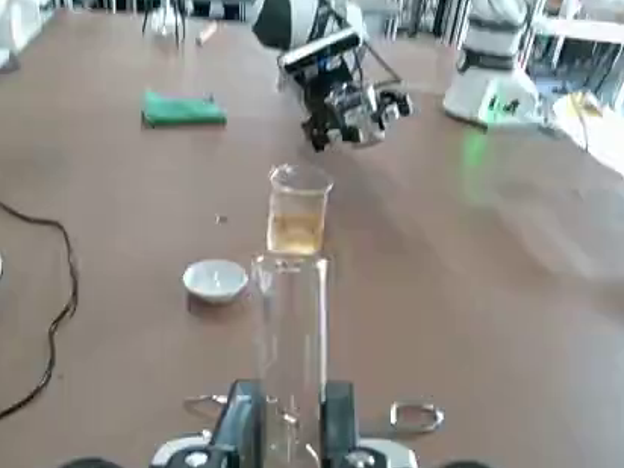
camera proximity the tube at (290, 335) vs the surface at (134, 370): The tube at (290, 335)
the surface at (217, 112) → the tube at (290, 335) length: 0.999 meters
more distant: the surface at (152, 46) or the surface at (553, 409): The surface at (152, 46)
